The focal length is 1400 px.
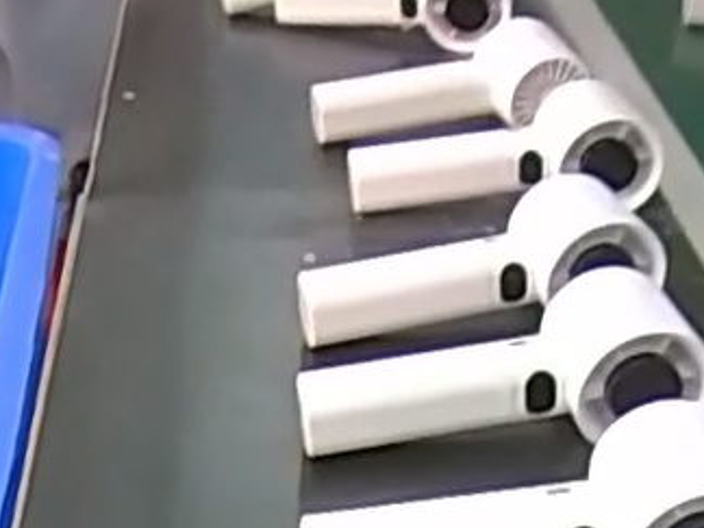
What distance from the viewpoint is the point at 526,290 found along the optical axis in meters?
0.617

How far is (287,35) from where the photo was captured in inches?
39.76

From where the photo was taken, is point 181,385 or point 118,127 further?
point 118,127

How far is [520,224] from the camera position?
2.057 feet

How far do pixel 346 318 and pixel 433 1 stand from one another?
0.407 meters

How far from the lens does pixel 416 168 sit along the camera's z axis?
0.724 meters

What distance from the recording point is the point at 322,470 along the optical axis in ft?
1.781

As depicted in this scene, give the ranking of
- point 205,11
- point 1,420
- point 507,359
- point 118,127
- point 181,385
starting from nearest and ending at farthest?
point 507,359 < point 181,385 < point 1,420 < point 118,127 < point 205,11

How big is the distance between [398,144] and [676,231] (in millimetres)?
150

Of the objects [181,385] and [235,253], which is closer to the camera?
[181,385]

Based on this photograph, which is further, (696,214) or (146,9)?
(146,9)

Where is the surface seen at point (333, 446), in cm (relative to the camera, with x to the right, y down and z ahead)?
(-0.7, 7.0, 54.0)

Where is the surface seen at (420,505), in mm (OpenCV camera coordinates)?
(23, 80, 465)

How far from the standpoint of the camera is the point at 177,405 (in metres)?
0.584

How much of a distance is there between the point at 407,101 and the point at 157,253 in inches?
7.81

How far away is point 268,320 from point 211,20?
0.448m

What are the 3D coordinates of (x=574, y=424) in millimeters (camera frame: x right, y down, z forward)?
(87, 63, 543)

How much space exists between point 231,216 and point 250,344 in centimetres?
16.1

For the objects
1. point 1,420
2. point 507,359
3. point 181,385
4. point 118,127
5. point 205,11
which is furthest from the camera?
point 205,11

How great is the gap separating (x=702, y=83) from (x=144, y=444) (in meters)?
0.635

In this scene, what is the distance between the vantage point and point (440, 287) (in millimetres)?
617

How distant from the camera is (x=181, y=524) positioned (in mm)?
518

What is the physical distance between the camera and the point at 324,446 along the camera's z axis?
53.9 cm
